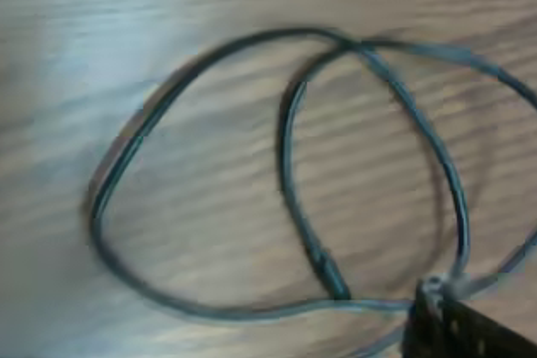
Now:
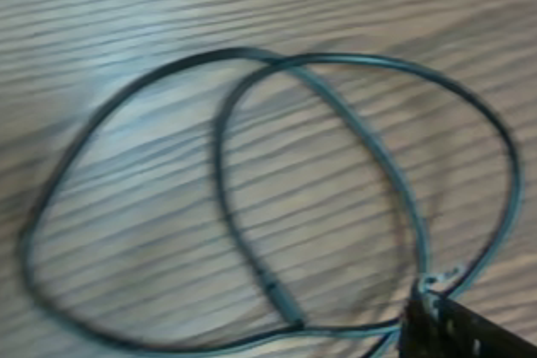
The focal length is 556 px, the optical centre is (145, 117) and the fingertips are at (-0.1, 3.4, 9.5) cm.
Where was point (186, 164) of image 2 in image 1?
[252, 135]
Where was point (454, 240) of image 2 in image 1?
[485, 230]
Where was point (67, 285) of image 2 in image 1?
[127, 245]
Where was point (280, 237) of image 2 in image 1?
[332, 214]
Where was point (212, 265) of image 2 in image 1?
[266, 234]
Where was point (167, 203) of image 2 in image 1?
[230, 171]
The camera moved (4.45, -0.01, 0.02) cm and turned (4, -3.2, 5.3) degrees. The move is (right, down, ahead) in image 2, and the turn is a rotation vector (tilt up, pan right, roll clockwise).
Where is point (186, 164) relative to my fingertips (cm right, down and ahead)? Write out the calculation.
Match in image 1: (252, 135)
Lens distortion: small
Corrected for the turn = (252, 135) rotated by (-4, 3.2, -5.3) degrees = (288, 163)
Disparity in x = 288 - 186 = 102 px
Pixels from centre = 288 - 145 = 143 px
Depth = (focal length × move right - pixels from centre × move ahead) / disparity = (556 × 4.45 - 143 × 0.02) / 102 = (2474.2 - 2.86) / 102 = 2471.34 / 102 = 24.2 cm
Right of the camera = (x - centre x) × depth / focal length = (186 - 145) × 24.2 / 556 = 1.8 cm
Down from the camera = (y - centre y) × depth / focal length = (164 - 117) × 24.2 / 556 = 2.0 cm
Offset = (right, down, depth) - fingertips = (1.8, 2.0, 24.2) - (-0.1, 3.4, 9.5) = (1.9, -1.4, 14.7) cm
Between the fingers? no
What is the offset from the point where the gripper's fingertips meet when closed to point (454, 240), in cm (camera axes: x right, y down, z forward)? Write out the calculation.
Match in image 1: (485, 230)
Lens distortion: small
Corrected for the turn = (485, 230) rotated by (-4, 3.2, -5.3) degrees = (546, 241)
Disparity in x = 546 - 454 = 92 px
Pixels from centre = 546 - 145 = 401 px
Depth = (focal length × move right - pixels from centre × move ahead) / disparity = (556 × 4.45 - 401 × 0.02) / 92 = (2474.2 - 8.02) / 92 = 2466.18 / 92 = 26.8 cm
Right of the camera ≈ 15.1 cm
Down from the camera ≈ 6.0 cm
Offset = (right, down, depth) - fingertips = (15.1, 6.0, 26.8) - (-0.1, 3.4, 9.5) = (15.2, 2.6, 17.3) cm
Between the fingers? no
